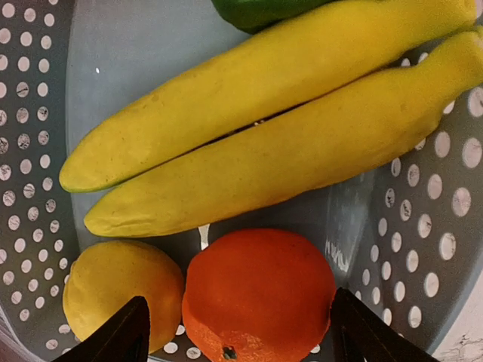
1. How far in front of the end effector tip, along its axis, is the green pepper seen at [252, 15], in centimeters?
About 3 centimeters
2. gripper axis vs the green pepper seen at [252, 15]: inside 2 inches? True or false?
False
